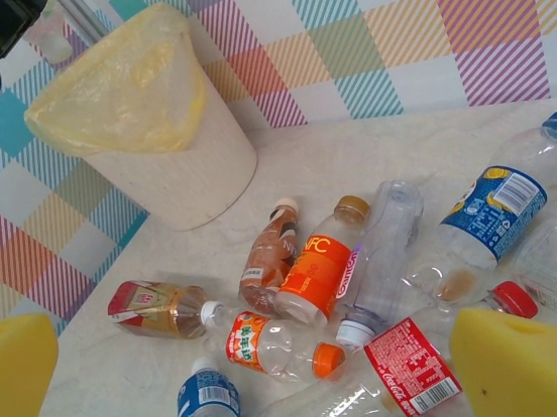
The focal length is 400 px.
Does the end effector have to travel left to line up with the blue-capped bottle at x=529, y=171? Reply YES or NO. NO
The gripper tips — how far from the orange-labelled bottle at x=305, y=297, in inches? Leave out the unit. 12.0
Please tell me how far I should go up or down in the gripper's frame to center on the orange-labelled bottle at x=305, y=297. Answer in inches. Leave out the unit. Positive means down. 7.7
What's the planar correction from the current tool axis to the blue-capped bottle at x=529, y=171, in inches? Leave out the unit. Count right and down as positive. [10.3, 3.1]
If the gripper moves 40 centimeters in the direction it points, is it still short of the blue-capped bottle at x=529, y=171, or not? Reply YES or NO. NO
